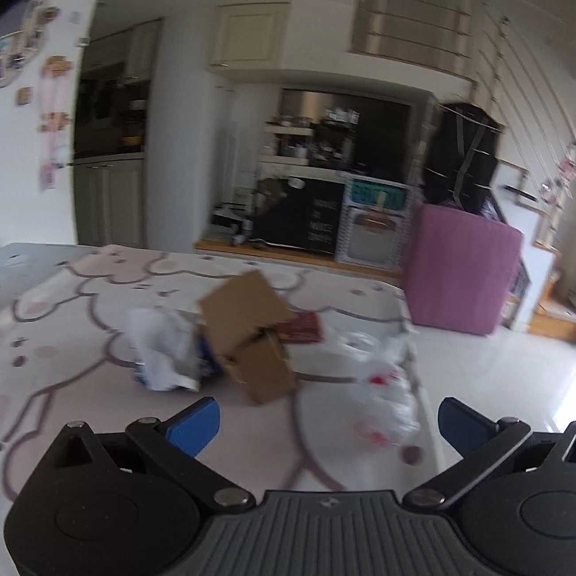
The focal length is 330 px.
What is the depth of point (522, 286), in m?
2.180
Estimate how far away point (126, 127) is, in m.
1.985
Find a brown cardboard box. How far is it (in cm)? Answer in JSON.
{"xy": [242, 313], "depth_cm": 33.9}
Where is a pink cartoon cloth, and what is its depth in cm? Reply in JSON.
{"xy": [55, 359], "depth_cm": 34.3}
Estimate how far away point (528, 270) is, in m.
2.103
